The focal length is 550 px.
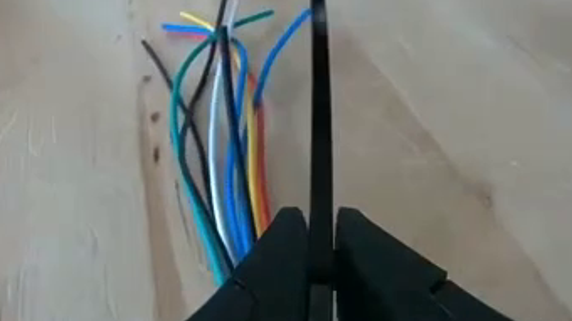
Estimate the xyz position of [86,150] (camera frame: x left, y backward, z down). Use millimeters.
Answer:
(77, -207, -4)

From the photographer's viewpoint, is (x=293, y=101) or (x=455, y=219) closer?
(x=455, y=219)

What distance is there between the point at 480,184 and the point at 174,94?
121mm

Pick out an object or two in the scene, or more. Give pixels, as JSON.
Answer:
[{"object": "thin black ziptie", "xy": [315, 86]}]

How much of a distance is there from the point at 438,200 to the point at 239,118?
76mm

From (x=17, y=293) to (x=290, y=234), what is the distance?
117 mm

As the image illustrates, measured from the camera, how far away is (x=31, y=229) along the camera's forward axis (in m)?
0.184

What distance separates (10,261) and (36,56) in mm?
125

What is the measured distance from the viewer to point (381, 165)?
175mm

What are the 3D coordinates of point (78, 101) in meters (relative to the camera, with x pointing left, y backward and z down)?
(0.090, -0.230, -0.025)

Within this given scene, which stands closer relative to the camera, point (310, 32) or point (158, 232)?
point (158, 232)

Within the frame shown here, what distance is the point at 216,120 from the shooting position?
20.3 centimetres

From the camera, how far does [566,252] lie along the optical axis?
144mm

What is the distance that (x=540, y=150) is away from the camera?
168 millimetres

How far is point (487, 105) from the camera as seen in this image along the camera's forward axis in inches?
7.26

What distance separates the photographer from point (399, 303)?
6.8 cm

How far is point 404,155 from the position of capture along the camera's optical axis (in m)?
0.176

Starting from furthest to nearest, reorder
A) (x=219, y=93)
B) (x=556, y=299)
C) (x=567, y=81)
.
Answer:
1. (x=219, y=93)
2. (x=567, y=81)
3. (x=556, y=299)
